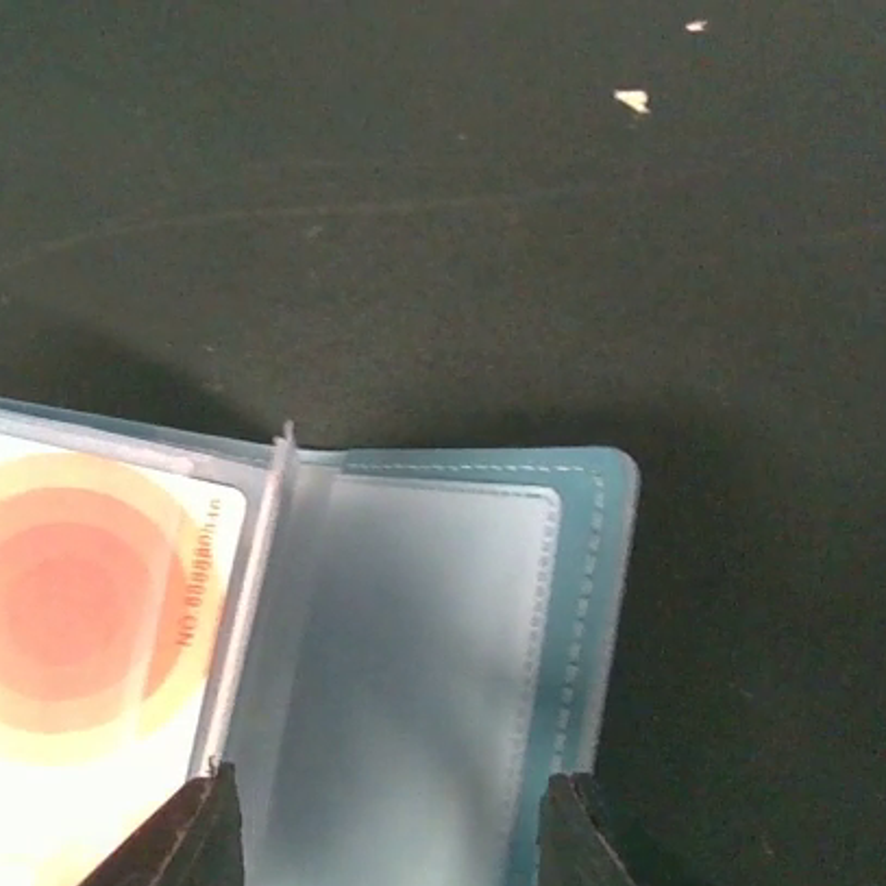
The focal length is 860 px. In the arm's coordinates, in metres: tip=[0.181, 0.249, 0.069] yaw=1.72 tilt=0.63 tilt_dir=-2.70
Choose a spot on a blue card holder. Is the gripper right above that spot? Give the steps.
Blue card holder: at (429, 658)
Going straight down, the gripper lands at: (418, 795)
Gap right in the image: about 0.002 m
Gap up in the image: about 0.018 m
Image right, in the arm's axes = (cos(yaw), sin(yaw)) = (cos(1.72), sin(1.72)) = (-0.149, 0.989)
Image up, in the arm's axes = (-sin(yaw), cos(yaw)) = (-0.989, -0.149)
Move = gap right * image right + gap up * image up = 0.002 * (-0.149, 0.989) + 0.018 * (-0.989, -0.149) = (-0.018, -0.001) m
Goal = tip + move = (0.181, 0.249) + (-0.018, -0.001) = (0.163, 0.248) m
Length of the move = sqrt((-0.018)^2 + (-0.001)^2) = 0.018 m
Lined up (within 0.02 m)? 0.018 < 0.02, so yes
